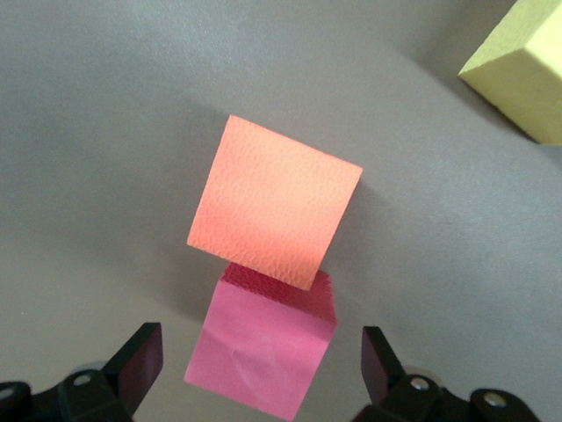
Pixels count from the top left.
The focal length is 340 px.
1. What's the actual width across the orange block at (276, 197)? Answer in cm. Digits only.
5.8
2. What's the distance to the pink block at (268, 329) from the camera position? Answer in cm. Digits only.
16.1
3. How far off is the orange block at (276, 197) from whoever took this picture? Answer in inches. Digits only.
5.7
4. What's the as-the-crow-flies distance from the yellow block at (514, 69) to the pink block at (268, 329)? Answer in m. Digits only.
0.161
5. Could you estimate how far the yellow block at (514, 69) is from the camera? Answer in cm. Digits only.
14.9
